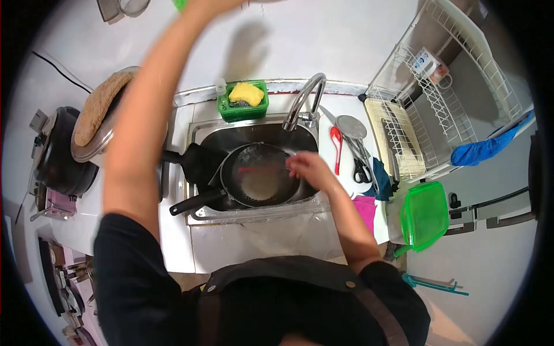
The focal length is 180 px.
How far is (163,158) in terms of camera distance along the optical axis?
449mm

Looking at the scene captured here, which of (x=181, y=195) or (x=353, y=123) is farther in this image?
(x=353, y=123)

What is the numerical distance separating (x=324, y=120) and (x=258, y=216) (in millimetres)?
392

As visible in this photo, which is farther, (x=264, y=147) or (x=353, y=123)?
(x=264, y=147)

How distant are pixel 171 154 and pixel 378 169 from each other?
0.658 m

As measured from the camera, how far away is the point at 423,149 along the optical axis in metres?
0.517

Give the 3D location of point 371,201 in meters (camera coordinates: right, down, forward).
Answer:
(0.325, 0.088, 0.504)

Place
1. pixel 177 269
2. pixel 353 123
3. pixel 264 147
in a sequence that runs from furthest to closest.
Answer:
1. pixel 264 147
2. pixel 353 123
3. pixel 177 269

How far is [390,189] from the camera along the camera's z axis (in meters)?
0.521

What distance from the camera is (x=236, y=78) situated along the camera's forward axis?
518 millimetres

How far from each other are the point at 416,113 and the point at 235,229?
828 mm

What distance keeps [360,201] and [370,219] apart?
6.6 cm

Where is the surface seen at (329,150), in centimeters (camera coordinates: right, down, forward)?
(18.7, -7.8, 54.7)

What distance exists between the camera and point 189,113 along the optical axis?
57.3 cm

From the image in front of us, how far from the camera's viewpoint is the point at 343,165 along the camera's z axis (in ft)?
1.727

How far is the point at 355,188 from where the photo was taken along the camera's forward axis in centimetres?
51.0

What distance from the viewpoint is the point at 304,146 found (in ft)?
2.100

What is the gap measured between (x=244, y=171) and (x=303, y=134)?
0.899 ft

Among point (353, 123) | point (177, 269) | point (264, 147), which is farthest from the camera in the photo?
point (264, 147)

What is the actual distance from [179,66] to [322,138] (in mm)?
498

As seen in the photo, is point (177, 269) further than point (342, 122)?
No

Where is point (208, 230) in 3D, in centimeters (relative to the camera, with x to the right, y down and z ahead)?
(-18.1, 15.8, 46.3)

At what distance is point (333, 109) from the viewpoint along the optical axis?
1049 mm
